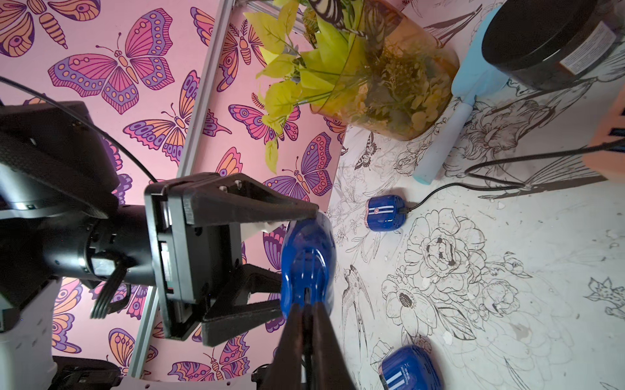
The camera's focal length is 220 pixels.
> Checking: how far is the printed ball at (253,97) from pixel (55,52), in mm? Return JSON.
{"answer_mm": null}
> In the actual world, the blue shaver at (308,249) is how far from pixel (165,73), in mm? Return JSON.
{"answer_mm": 666}
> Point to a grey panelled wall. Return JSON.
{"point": null}
